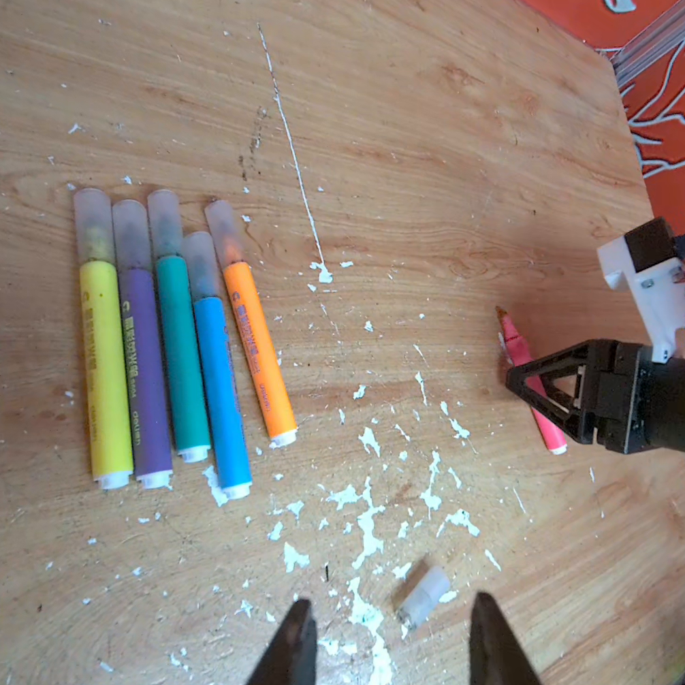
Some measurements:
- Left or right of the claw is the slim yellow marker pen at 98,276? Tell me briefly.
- The slim yellow marker pen at 98,276? left.
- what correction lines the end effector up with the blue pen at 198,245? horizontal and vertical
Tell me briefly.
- Translate 9.8 cm left and 2.8 cm up.
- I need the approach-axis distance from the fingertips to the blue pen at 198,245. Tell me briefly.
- About 18.9 cm along the axis.
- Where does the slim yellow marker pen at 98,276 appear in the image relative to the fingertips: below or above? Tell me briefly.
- The slim yellow marker pen at 98,276 appears above the fingertips in the image.
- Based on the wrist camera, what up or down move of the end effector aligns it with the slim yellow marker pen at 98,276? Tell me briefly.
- It's 2.3 cm up.
